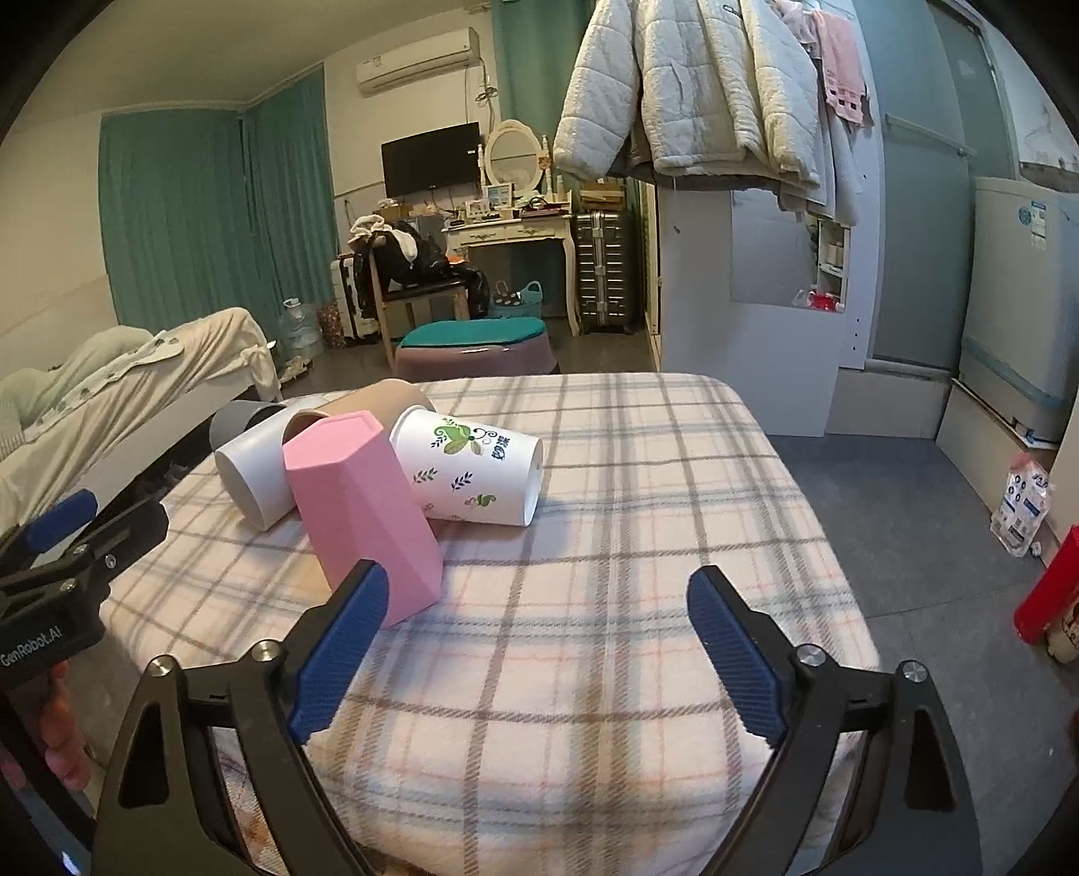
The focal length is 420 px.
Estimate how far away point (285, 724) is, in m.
0.05
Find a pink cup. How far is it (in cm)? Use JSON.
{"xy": [357, 506], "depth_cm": 16.1}
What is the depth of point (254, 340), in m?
1.43
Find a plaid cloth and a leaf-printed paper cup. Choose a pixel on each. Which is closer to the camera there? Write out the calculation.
Plaid cloth: at (548, 719), depth ~ 14.4 cm
Leaf-printed paper cup: at (466, 470), depth ~ 22.0 cm
Depths: 14.4 < 22.0
Closer: plaid cloth
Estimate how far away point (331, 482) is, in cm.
15.3
